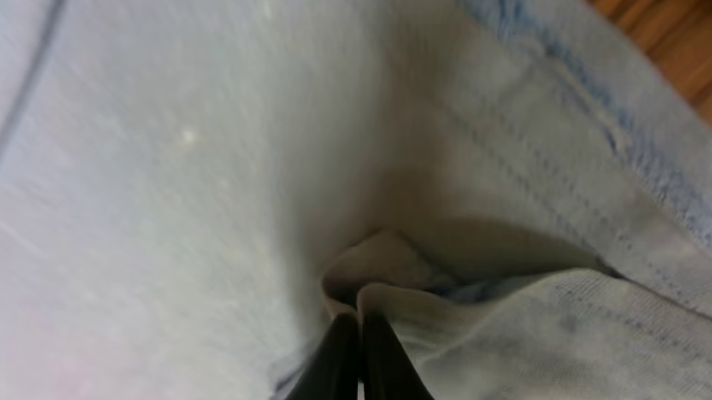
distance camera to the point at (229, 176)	10.1 centimetres
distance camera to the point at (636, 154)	7.9 centimetres
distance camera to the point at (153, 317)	12.9 centimetres
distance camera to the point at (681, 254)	8.5 centimetres
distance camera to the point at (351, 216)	9.8 centimetres
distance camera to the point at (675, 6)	7.0 centimetres
